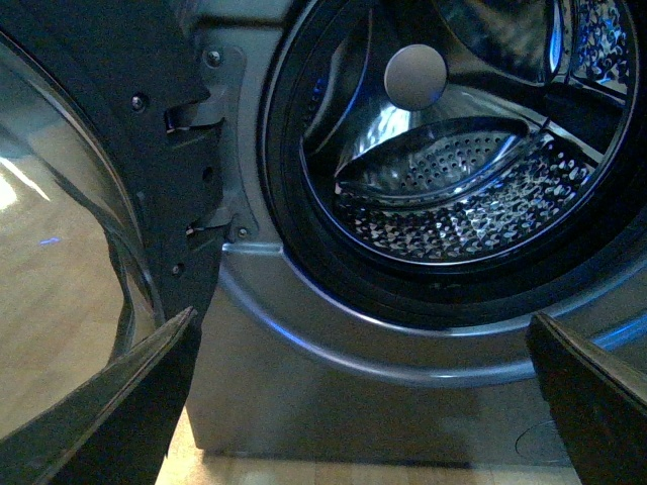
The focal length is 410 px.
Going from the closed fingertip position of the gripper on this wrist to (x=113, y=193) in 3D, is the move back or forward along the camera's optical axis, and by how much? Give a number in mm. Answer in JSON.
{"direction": "forward", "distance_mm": 123}

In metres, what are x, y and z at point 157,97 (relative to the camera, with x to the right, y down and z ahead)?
(-0.101, -0.092, 0.245)

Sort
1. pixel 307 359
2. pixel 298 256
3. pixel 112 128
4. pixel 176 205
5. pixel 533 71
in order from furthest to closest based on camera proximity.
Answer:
pixel 533 71
pixel 307 359
pixel 298 256
pixel 176 205
pixel 112 128

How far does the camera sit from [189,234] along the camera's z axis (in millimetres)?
322

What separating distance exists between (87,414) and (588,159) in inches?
29.14

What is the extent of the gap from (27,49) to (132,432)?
0.182m

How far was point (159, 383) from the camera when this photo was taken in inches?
3.09

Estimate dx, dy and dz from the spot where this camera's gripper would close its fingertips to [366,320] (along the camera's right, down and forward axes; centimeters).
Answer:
(3.6, 6.0, 33.3)

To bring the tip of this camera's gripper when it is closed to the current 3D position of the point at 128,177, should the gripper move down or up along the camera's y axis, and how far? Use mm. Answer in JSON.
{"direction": "up", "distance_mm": 61}

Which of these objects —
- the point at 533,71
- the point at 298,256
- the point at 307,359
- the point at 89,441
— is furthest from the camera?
the point at 533,71

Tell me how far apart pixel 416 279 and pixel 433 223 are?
247 mm

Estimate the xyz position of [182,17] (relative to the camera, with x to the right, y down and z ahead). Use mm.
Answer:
(-97, -160, 276)

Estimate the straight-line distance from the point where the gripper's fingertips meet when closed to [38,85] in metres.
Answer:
0.178

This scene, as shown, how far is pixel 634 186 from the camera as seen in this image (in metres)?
0.379

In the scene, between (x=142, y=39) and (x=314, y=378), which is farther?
(x=314, y=378)

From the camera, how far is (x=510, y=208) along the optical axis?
2.250 ft

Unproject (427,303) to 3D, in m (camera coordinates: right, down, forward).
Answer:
(0.116, 0.062, 0.449)

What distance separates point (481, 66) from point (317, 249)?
51.9 cm

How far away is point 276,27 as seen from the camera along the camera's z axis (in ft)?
0.928

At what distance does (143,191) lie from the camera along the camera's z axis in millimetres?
251

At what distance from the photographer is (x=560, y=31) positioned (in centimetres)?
65.3

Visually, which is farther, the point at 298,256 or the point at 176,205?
the point at 298,256

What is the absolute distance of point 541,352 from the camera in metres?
0.093

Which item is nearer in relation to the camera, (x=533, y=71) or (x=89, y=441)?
(x=89, y=441)

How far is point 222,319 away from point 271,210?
144mm

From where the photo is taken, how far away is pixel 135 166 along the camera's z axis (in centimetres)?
24.2

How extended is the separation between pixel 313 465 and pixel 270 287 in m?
0.350
